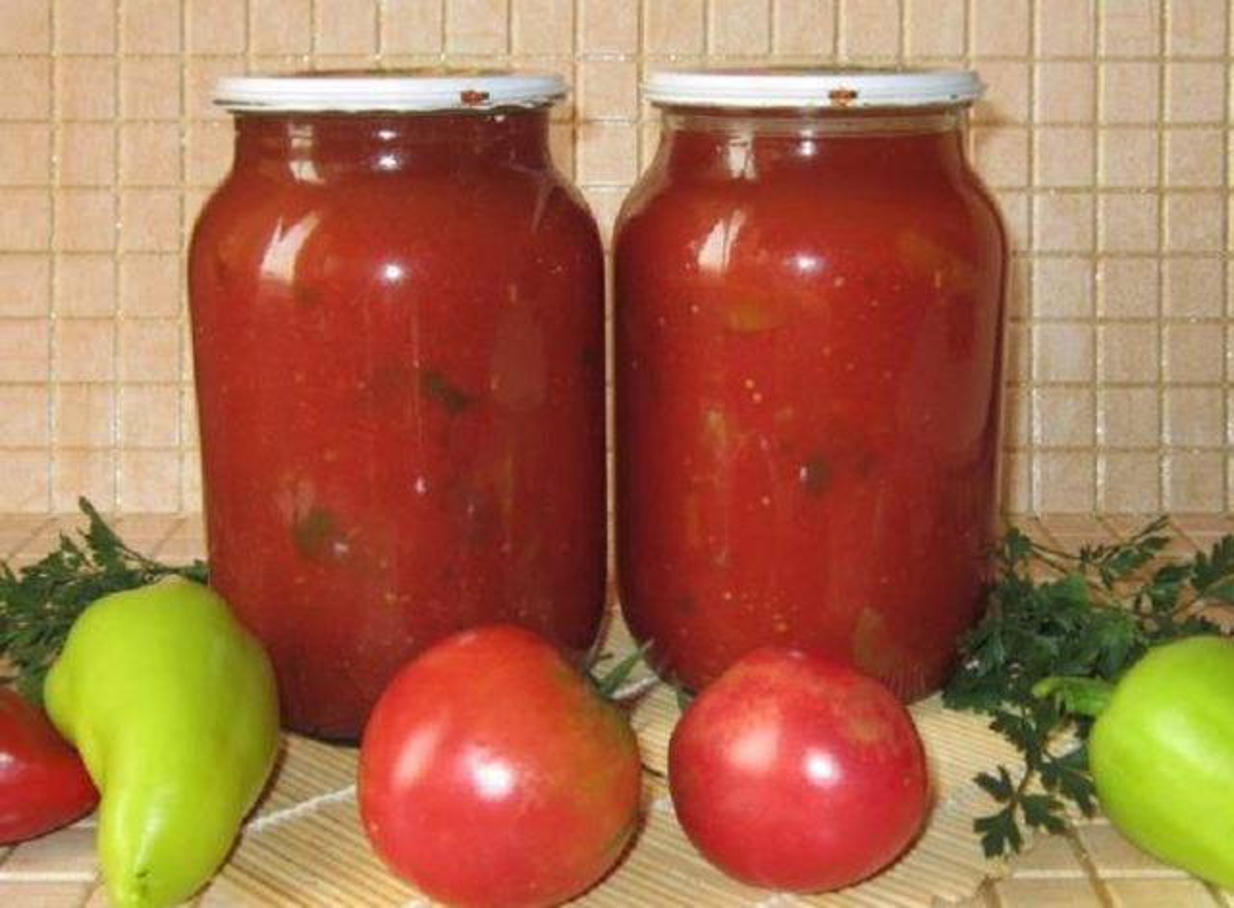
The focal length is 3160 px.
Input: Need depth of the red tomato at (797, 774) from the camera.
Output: 72.8 cm.
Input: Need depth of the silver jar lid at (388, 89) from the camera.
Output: 77.0 cm.
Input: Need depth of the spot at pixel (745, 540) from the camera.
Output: 83.0 cm.
